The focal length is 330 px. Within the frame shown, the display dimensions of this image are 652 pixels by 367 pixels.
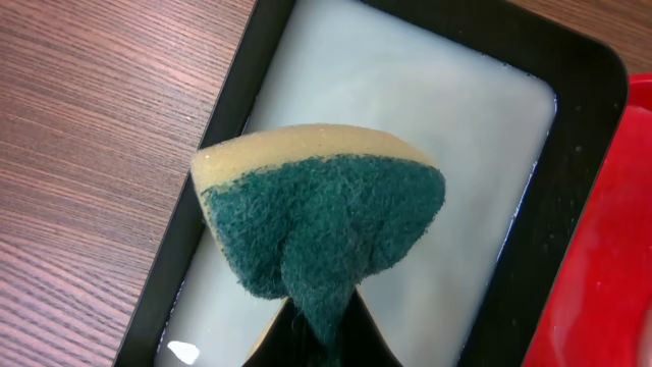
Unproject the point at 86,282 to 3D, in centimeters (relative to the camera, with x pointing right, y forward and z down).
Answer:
(-14.2, 19.3, 5.8)

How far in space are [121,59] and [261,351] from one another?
0.200m

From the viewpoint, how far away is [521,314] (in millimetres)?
170

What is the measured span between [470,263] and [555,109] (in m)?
0.106

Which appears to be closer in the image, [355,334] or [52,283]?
[355,334]

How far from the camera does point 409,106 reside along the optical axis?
197mm

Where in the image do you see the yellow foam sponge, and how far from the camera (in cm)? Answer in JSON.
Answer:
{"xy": [326, 229], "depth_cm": 7.3}

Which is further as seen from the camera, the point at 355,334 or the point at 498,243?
the point at 498,243

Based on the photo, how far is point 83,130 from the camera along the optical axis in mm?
191

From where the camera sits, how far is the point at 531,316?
0.541 feet

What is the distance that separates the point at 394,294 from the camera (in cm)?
19.8

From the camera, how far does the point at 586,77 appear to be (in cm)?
17.5

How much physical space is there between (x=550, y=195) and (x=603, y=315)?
0.095 meters

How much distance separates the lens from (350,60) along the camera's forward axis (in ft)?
0.641

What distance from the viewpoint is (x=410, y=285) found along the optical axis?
19.9 cm

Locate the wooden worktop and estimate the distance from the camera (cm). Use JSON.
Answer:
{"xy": [92, 133], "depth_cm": 19.2}

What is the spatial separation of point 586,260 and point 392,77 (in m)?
0.166

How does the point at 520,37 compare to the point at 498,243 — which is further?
the point at 498,243

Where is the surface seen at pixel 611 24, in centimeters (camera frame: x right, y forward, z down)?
(17.8, 20.5, -10.0)
